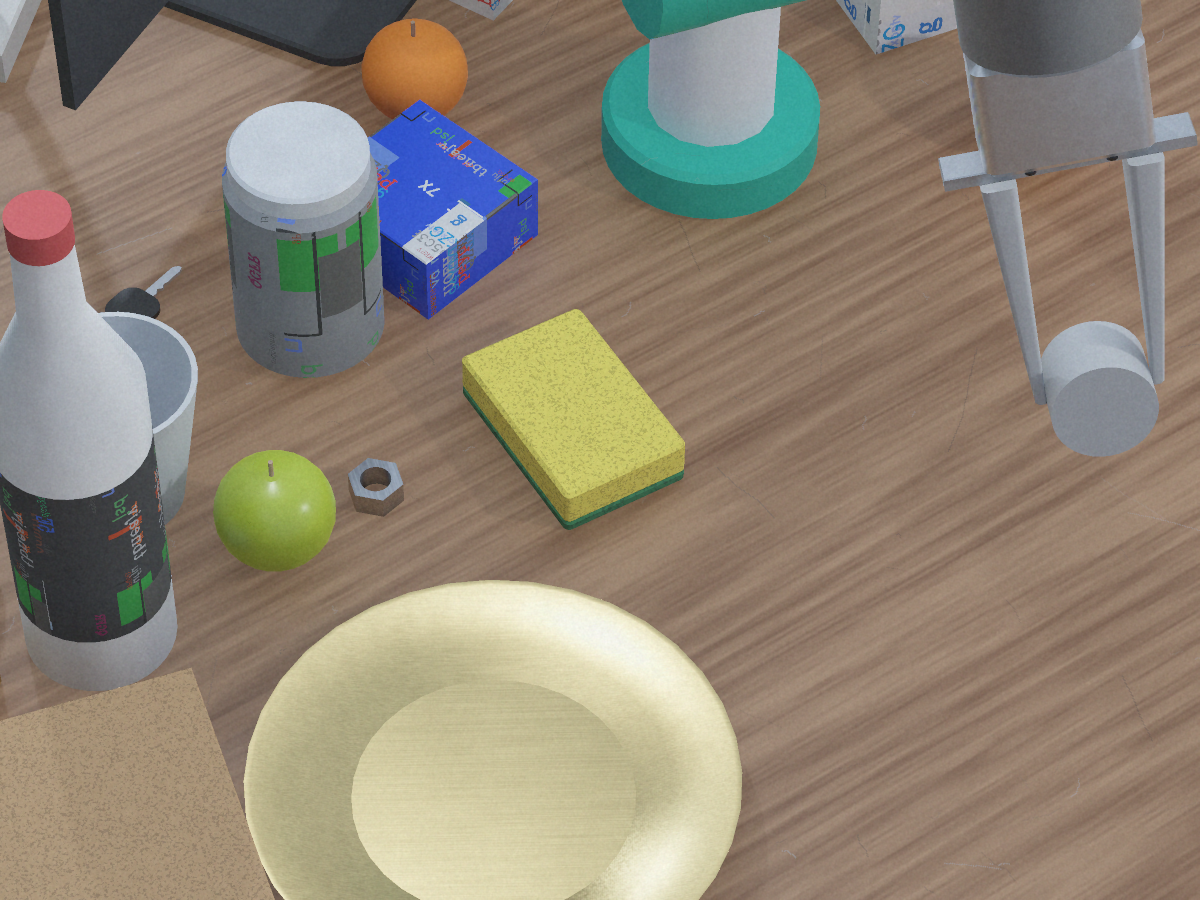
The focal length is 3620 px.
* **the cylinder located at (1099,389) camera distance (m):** 1.6
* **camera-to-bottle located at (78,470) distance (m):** 1.7
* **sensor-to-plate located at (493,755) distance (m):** 1.8
